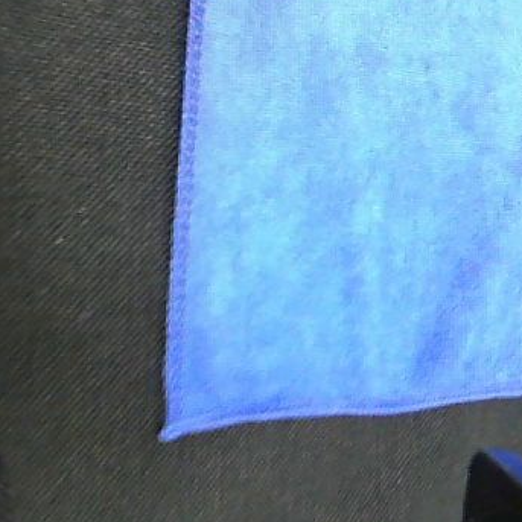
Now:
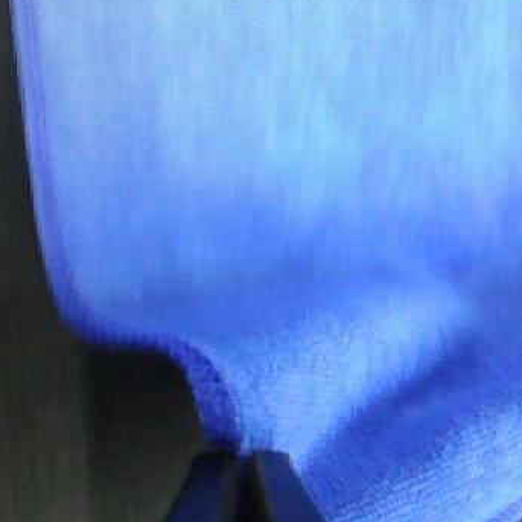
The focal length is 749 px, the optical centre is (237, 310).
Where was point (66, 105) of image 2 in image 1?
[208, 176]
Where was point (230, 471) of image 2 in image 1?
on the gripper
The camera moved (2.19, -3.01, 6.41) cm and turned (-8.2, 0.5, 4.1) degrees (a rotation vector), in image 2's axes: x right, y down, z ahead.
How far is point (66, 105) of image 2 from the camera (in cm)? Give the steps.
Same point in image 1: (208, 176)
Lens distortion: small
With the camera's turn undone = (208, 176) rotated by (8.2, -0.5, -4.1) degrees = (186, 64)
Shift in x = 186 - 66 = 120 px
Pixels from centre = 186 - 237 = -51 px
Depth = (focal length * move right - pixels from centre * move ahead) / shift = (749 * 2.19 - (-51) * 6.41) / 120 = (1640.31 - (-326.91)) / 120 = 1967.22 / 120 = 16.4 cm
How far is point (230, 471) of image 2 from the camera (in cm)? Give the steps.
Same point in image 1: it moves with the camera, so can't triangulate
Depth by eye: about 10.8 cm
